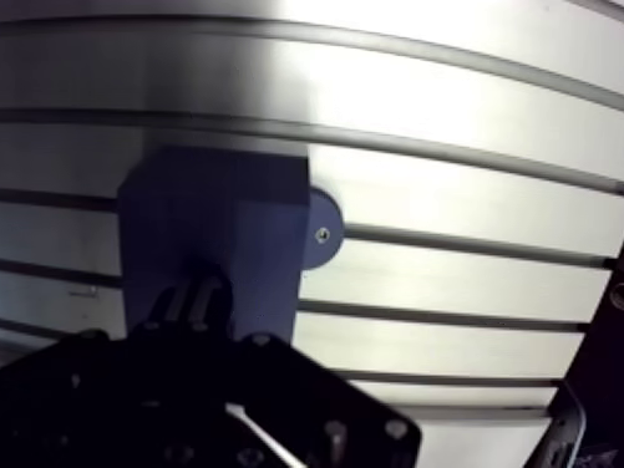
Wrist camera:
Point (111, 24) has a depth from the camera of 21.2 centimetres.
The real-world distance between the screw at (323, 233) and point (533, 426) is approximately 22.1 centimetres.
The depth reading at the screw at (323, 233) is 24.6 centimetres.
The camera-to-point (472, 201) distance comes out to 24.8 centimetres.
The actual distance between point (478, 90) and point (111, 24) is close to 18.9 centimetres.
